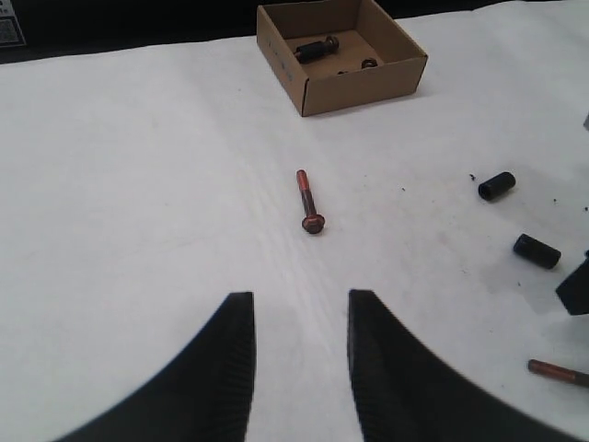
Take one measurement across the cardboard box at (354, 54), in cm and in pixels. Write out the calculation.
Physical size ≈ 17.5 cm
Endpoints: (268, 62), (421, 49)
Apparent size = sqrt((421 - 268)^2 + (62 - 49)^2) = 154 px
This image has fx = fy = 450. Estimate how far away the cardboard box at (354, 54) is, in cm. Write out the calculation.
Distance = focal length * physical size / apparent size = 450 * 17.5 / 154 = 51.1 cm
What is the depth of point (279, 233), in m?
0.39
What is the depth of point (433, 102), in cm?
53.7
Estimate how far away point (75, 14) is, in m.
0.52
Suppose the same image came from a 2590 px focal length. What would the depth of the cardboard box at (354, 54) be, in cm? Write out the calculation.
Distance = focal length * physical size / apparent size = 2590 * 17.5 / 154 = 294.3 cm
